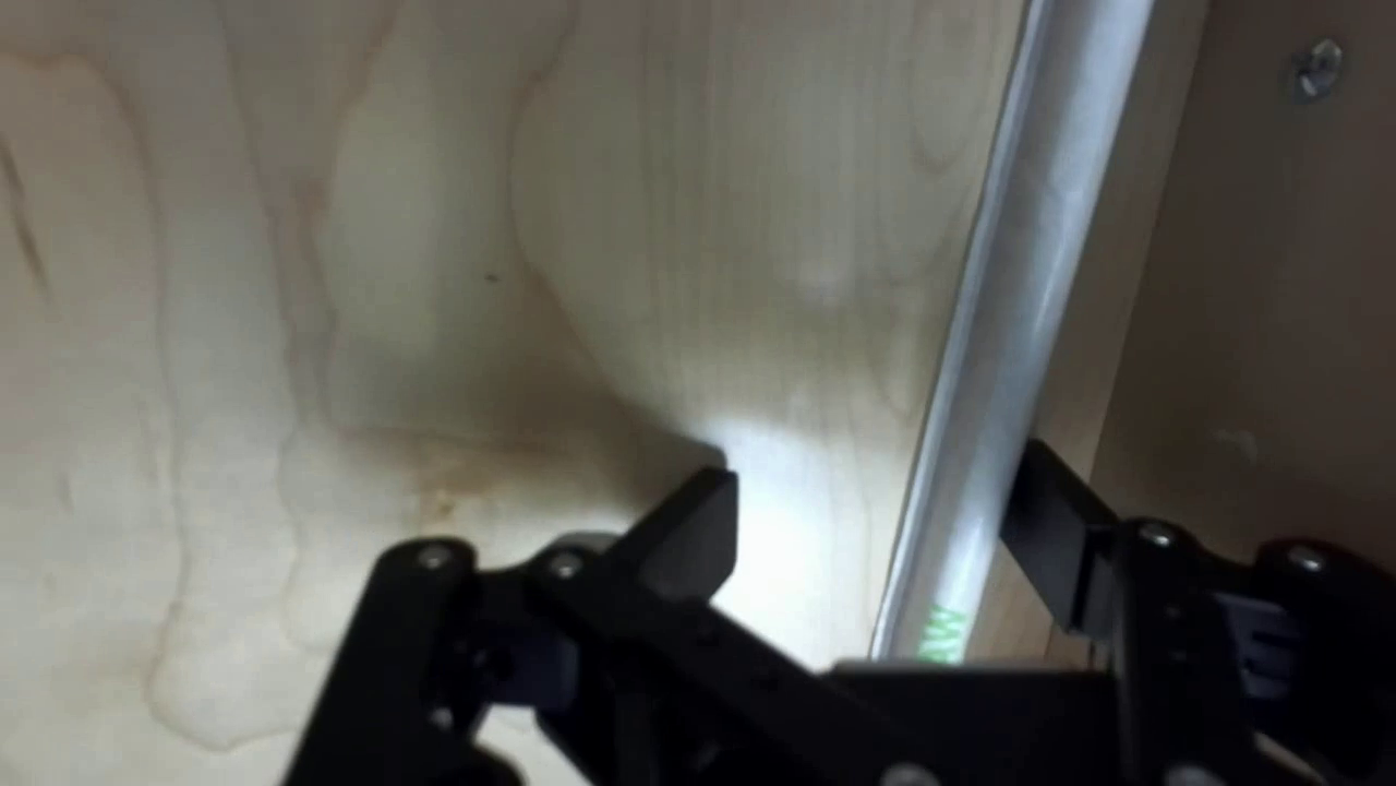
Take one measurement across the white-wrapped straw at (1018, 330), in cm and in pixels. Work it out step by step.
Actual size ≈ 1.8 cm
Opposite edges: (954, 315), (1055, 340)
Size in the image = √((1055 - 954)² + (340 - 315)²) = 104 px
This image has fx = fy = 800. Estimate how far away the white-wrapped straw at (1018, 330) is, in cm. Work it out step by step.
Depth = focal length × actual size / size in the image = 800 × 1.8 / 104 = 13.8 cm
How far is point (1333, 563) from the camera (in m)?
0.113
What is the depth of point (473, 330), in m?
0.131
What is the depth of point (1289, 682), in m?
0.114
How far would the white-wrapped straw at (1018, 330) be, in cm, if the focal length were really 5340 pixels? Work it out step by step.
Depth = focal length × actual size / size in the image = 5340 × 1.8 / 104 = 92.4 cm
